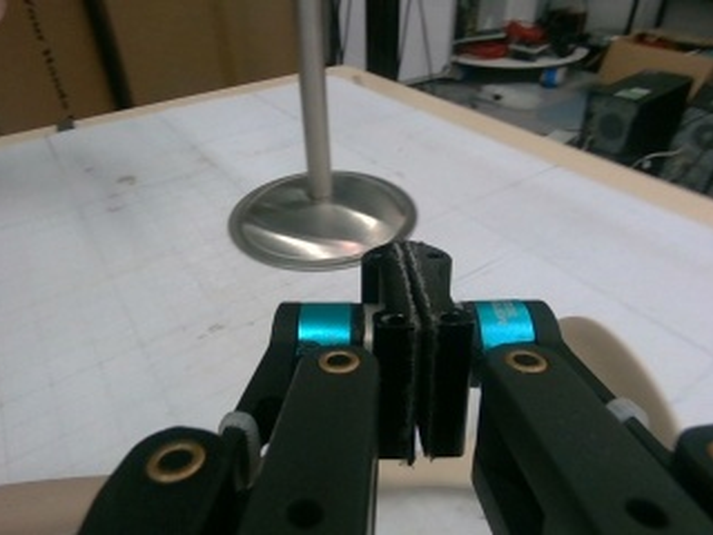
Is the distance from the camera to the point at (x=500, y=270) smaller than the distance from the camera to the point at (x=252, y=170)? Answer: Yes.
Please tell me the depth of the point at (x=698, y=388) as seen from the camera. (in mm) A rough figure will do. Tell me briefly. Answer: It's 238 mm away.
depth check: the point at (x=598, y=105) vs the point at (x=551, y=25), which is farther
Tell me briefly. Answer: The point at (x=551, y=25) is the farther one.
From the point at (x=698, y=388), how far is the point at (x=551, y=25)? (in mm) A rough figure will do. Tell me briefly. Answer: Roughly 3271 mm.
Would the point at (x=264, y=166) be more than 300 mm from the camera in this shot? Answer: Yes.
The point at (x=602, y=281) — depth? (in mm) A rough figure will do. Tell me briefly. Answer: Close to 306 mm.
